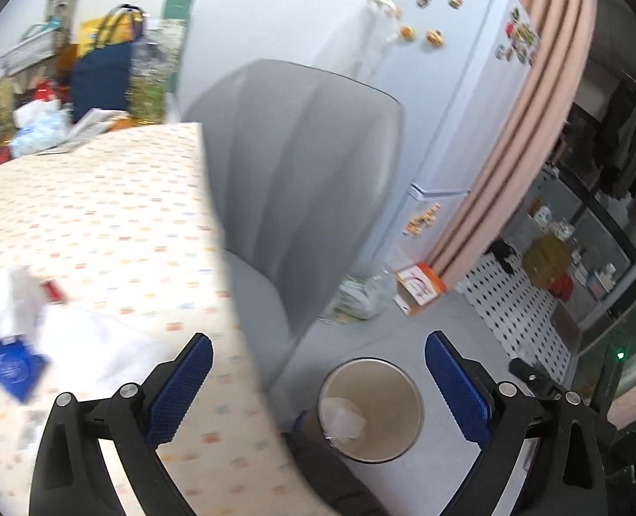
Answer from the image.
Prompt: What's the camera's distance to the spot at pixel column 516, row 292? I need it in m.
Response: 1.69 meters

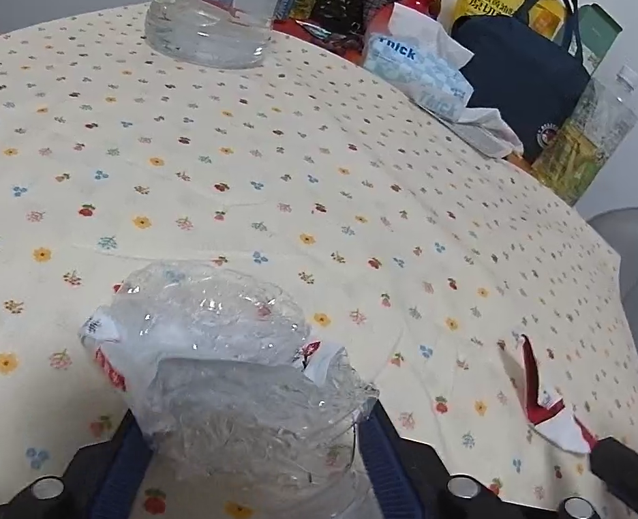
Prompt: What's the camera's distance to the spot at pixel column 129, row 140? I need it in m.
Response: 0.21 meters

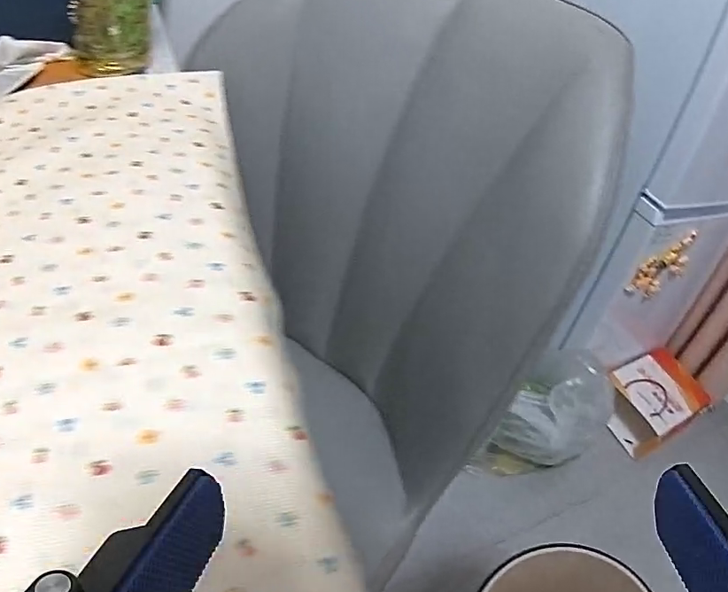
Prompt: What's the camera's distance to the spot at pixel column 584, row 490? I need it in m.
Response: 1.06 meters

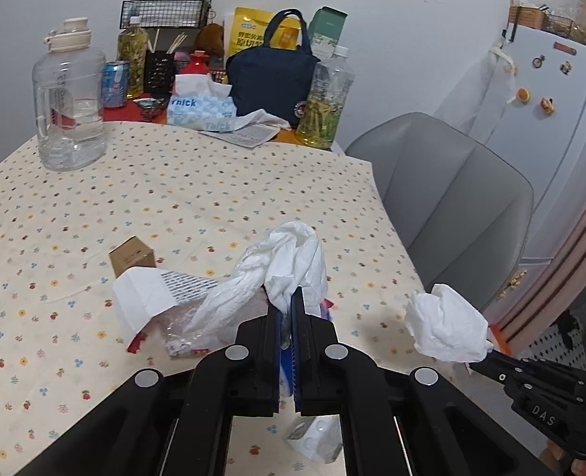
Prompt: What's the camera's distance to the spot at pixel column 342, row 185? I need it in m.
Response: 0.50 meters

